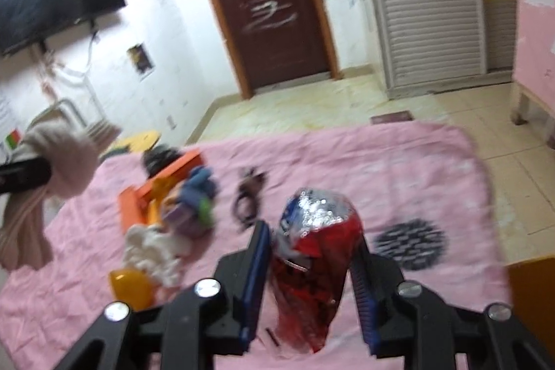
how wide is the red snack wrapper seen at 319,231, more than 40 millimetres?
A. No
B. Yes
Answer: A.
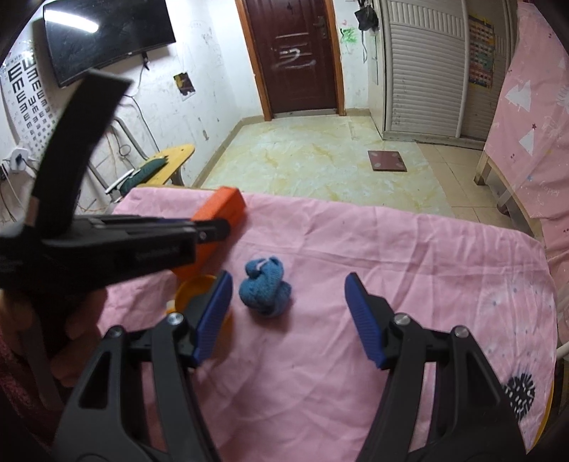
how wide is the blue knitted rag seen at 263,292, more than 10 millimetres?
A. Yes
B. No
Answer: A.
